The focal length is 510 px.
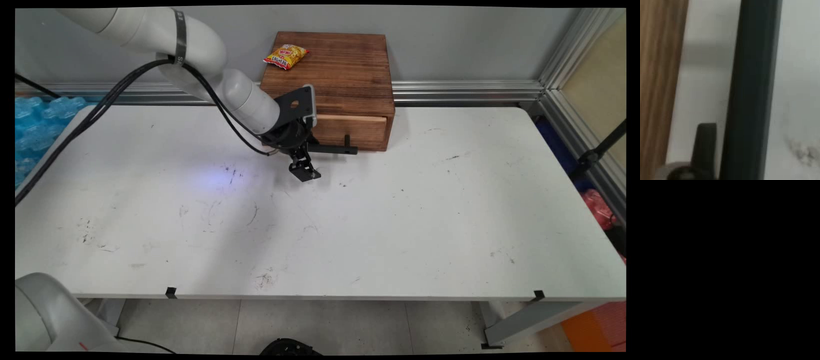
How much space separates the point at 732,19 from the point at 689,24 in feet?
0.079

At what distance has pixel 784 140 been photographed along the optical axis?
0.830ft

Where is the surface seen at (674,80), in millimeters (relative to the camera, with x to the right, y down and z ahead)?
(-29, -5, 265)

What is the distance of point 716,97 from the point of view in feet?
0.868

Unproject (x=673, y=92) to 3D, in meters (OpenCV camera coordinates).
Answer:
(-0.029, 0.001, 0.263)

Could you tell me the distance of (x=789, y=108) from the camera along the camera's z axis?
0.837ft

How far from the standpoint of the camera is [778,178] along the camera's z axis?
0.823 feet

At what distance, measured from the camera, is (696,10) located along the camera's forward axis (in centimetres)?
27.4

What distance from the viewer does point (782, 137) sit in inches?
9.98

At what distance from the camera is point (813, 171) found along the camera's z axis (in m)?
0.248

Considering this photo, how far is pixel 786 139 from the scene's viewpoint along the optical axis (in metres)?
0.253

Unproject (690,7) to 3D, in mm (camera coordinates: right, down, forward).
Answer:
(-22, -45, 275)

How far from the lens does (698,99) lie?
26.6 centimetres
